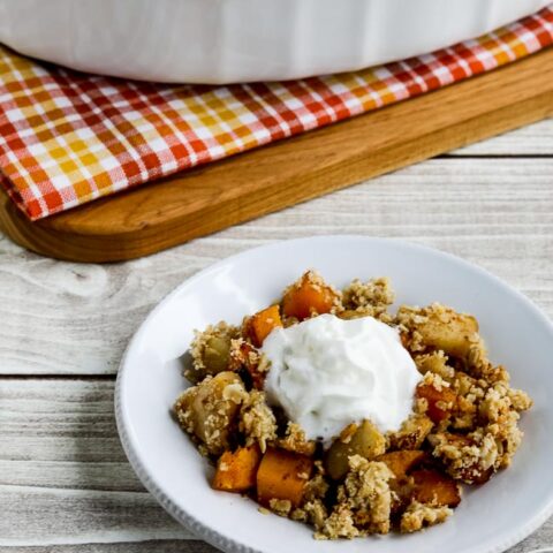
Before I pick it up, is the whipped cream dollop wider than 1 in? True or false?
True
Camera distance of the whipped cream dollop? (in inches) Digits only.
26.0
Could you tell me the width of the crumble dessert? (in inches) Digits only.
5.3
